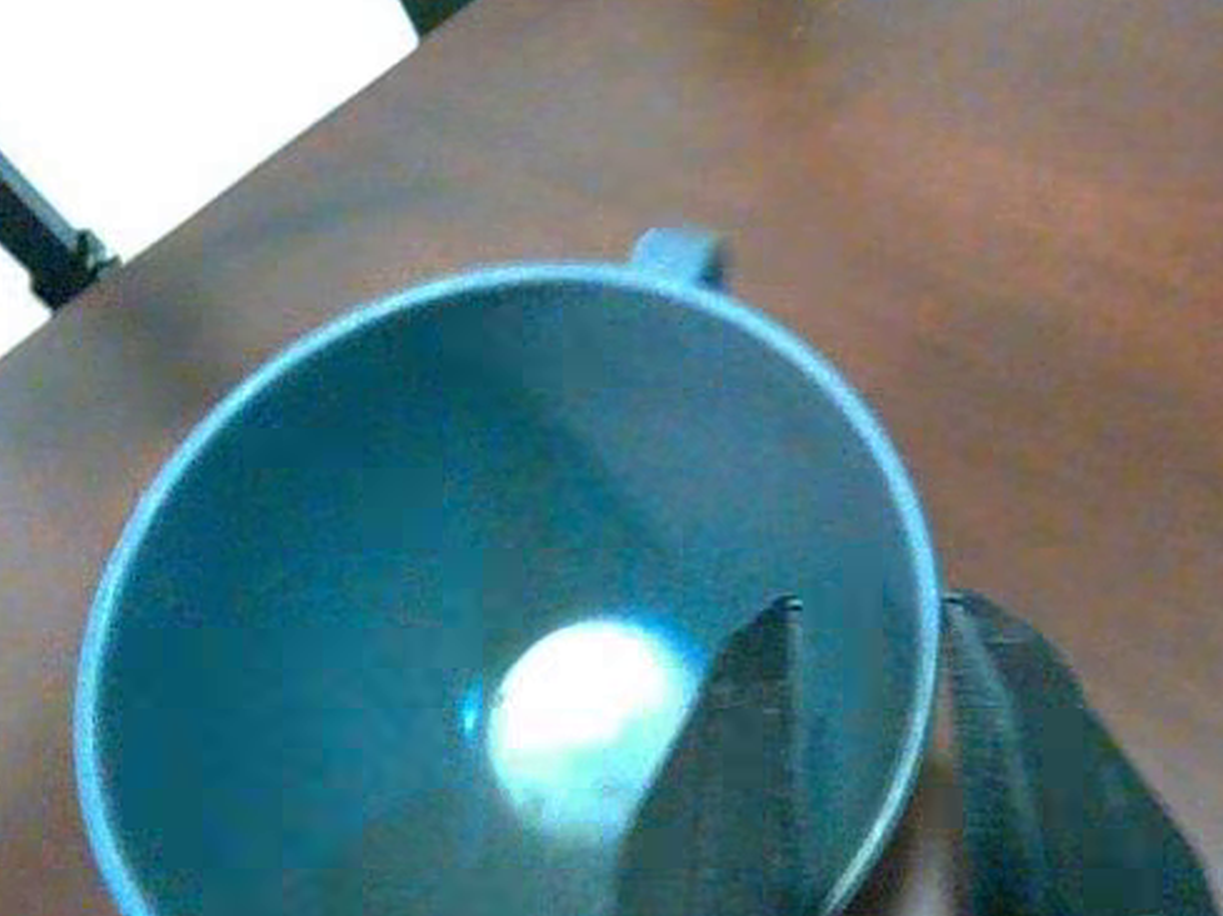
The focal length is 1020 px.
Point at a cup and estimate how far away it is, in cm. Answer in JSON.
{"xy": [416, 601], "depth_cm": 16.4}
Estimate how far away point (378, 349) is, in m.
0.135
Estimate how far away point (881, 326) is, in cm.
22.6
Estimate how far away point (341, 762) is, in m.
0.151
